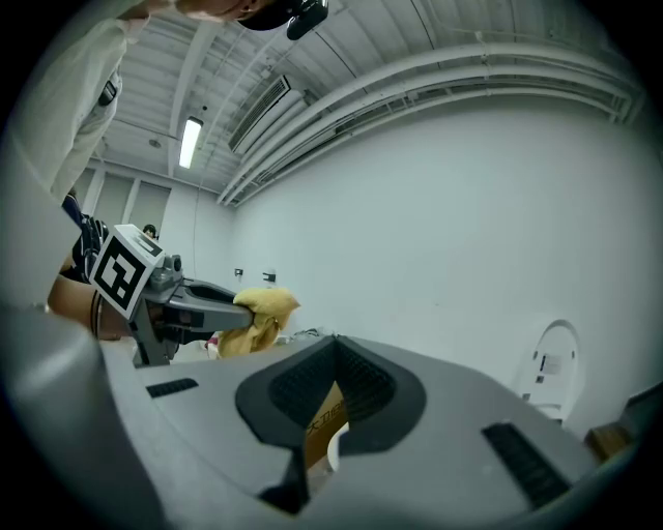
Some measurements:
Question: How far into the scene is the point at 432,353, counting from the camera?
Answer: 29.2 in

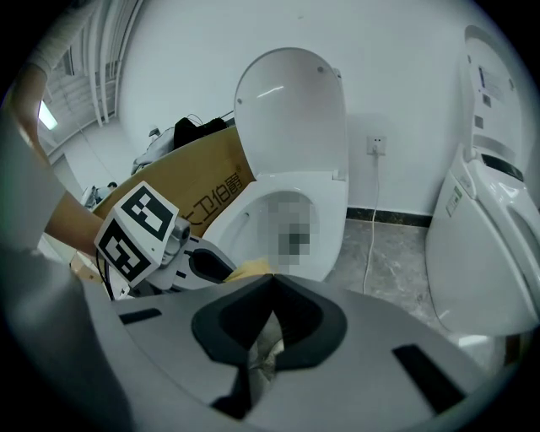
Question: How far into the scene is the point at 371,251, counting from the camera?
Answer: 21.4 in

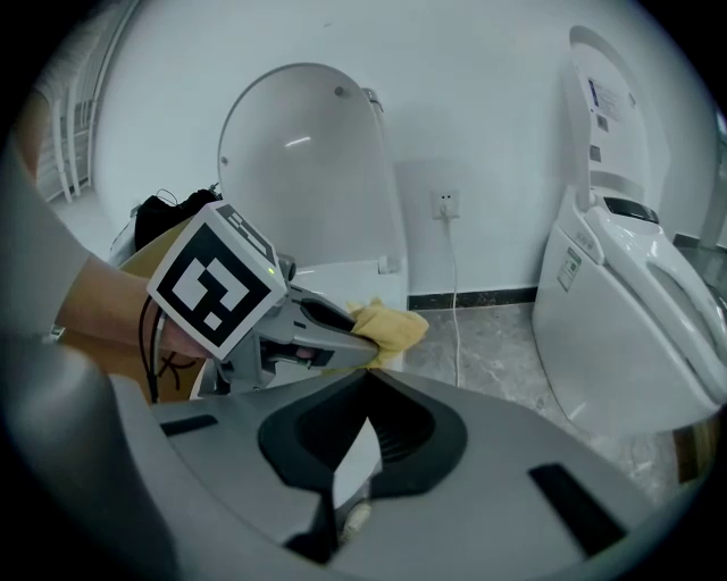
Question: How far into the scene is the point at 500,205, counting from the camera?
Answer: 16.3 in

